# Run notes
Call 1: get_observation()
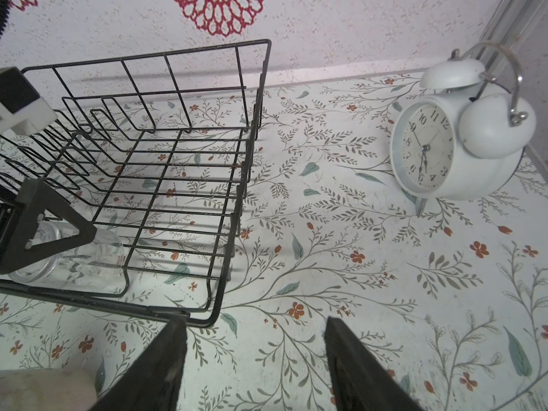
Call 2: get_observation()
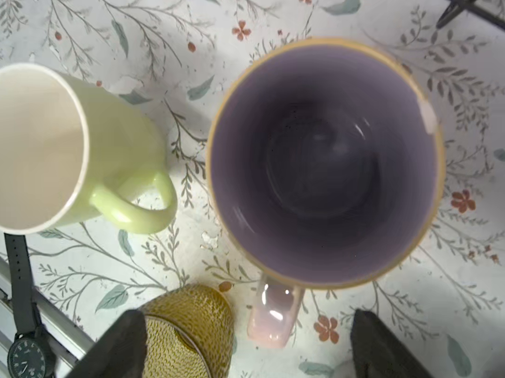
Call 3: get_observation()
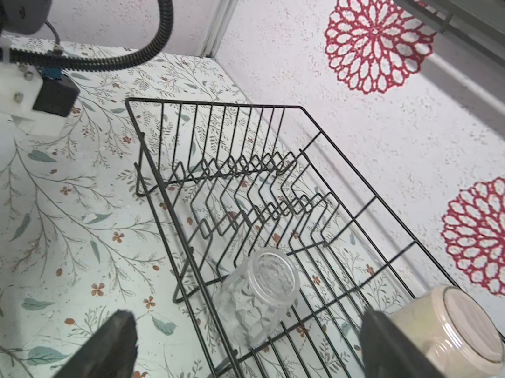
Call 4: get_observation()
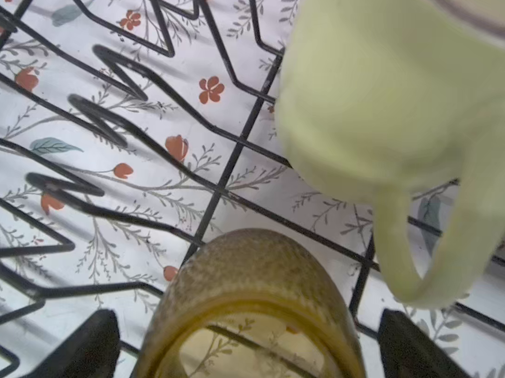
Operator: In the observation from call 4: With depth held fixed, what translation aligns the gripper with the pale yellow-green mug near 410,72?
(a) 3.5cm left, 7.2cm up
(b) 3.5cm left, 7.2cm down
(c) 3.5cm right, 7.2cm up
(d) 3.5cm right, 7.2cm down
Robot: c
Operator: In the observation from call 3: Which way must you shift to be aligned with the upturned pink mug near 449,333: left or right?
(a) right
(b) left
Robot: a
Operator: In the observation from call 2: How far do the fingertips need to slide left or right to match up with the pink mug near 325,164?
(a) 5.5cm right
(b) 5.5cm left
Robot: a
